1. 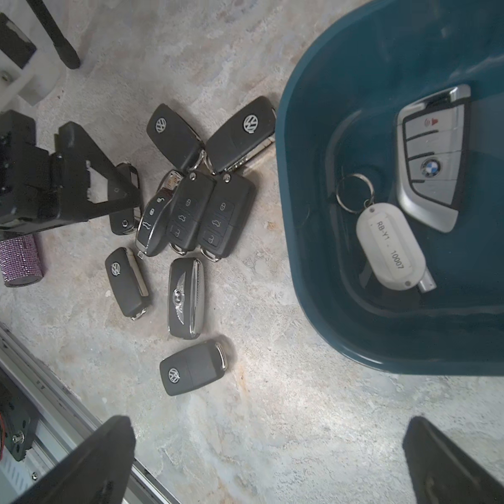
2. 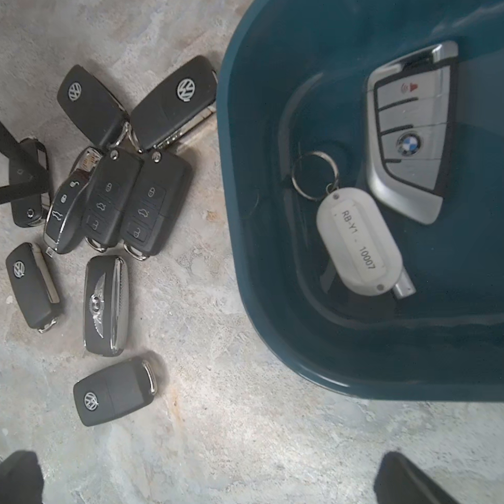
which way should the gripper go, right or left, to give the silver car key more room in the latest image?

left

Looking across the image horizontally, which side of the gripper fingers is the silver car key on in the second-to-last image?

right

